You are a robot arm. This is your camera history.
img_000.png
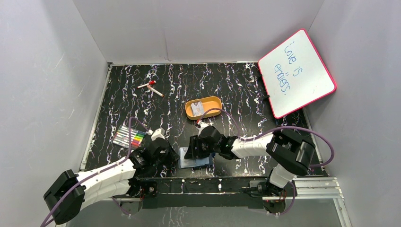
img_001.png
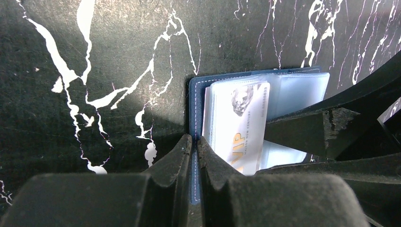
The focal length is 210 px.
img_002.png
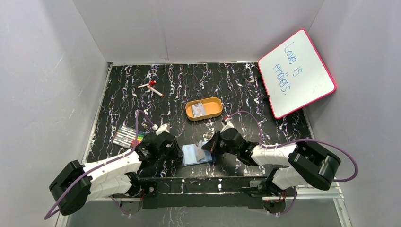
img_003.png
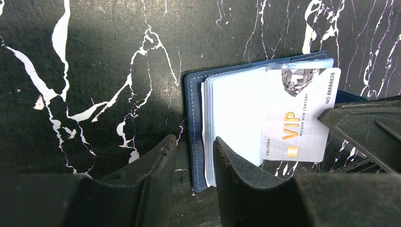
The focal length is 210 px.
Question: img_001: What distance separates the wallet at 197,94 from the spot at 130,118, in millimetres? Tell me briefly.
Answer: Straight line: 46 millimetres.

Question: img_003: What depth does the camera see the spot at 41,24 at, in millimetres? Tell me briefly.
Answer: Close to 97 millimetres.

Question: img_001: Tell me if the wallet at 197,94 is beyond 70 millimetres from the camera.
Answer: yes

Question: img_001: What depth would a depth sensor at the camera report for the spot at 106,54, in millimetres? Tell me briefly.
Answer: Looks like 105 millimetres.

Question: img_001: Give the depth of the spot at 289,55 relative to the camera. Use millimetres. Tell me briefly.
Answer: About 188 millimetres from the camera.

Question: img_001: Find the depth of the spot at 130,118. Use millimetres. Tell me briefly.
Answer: 122 millimetres from the camera.

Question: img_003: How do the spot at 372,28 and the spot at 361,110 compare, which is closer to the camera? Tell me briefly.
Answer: It looks like the spot at 361,110 is nearer.

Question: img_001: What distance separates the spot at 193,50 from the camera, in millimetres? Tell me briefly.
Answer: 132 millimetres.

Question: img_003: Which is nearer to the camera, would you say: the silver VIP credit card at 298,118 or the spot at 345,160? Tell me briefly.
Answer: The silver VIP credit card at 298,118 is closer to the camera.

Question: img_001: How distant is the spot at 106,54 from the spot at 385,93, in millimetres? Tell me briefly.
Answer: My estimate is 180 millimetres.

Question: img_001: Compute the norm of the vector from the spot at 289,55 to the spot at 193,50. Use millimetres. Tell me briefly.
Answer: Around 106 millimetres, point to point.

